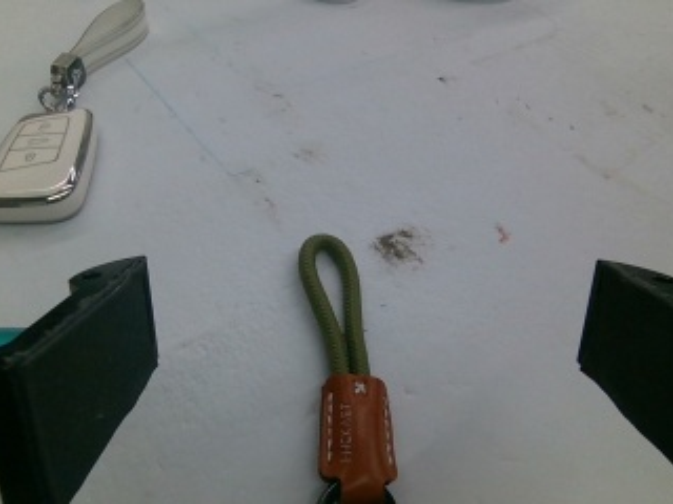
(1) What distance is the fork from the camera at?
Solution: I can't see the fork here.
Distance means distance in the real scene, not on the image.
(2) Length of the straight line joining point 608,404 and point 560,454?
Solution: 3.2cm
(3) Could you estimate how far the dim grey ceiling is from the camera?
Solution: I don't see the dim grey ceiling anywhere in the frame.
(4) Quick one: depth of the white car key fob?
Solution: 19.1cm
